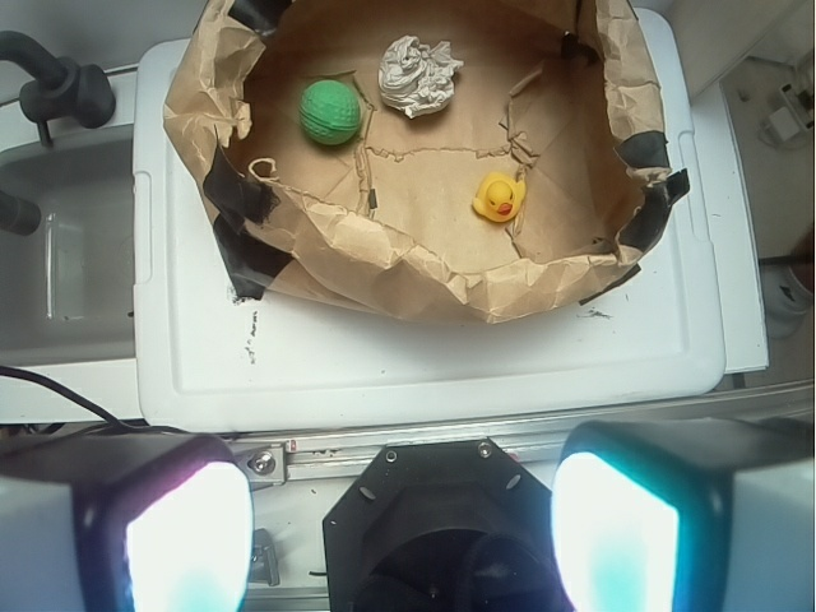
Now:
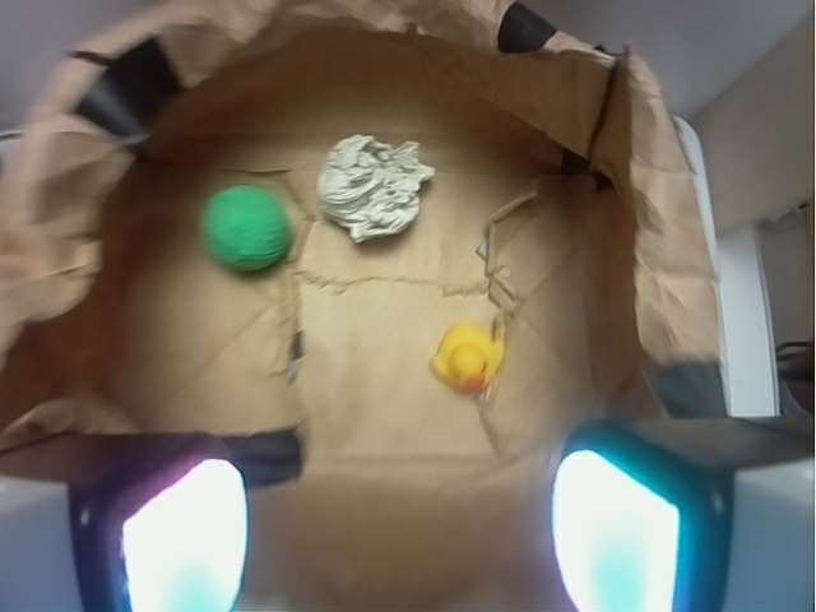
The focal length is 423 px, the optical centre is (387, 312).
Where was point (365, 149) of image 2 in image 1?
[412, 46]
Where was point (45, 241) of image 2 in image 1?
[221, 98]
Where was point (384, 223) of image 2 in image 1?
[430, 99]
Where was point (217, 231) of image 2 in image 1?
[315, 109]
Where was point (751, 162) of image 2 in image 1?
[705, 34]
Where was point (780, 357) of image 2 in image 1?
[751, 193]
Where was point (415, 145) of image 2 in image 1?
[447, 44]
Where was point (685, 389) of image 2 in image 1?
[641, 150]
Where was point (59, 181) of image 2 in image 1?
[225, 60]
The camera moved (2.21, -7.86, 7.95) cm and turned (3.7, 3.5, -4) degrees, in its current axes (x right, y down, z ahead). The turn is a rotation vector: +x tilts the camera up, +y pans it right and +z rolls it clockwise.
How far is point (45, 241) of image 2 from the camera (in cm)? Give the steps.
Same point in image 1: (221, 98)
Lens distortion: too large to triangulate
Estimated depth: about 13.1 cm
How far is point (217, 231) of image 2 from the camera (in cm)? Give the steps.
Same point in image 1: (315, 109)
Lens distortion: small
Corrected for the turn = (315, 109) rotated by (-3.7, -3.5, 4) degrees = (304, 134)
Parallax in y = 134 - 231 = -97 px
Pixels from centre = 134 - 312 = -178 px
Depth = (focal length * move down - pixels from centre * move ahead) / parallax = (423 * (-7.86) - (-178) * 7.95) / (-97) = (-3324.78 - (-1415.1)) / (-97) = -1909.68 / (-97) = 19.7 cm
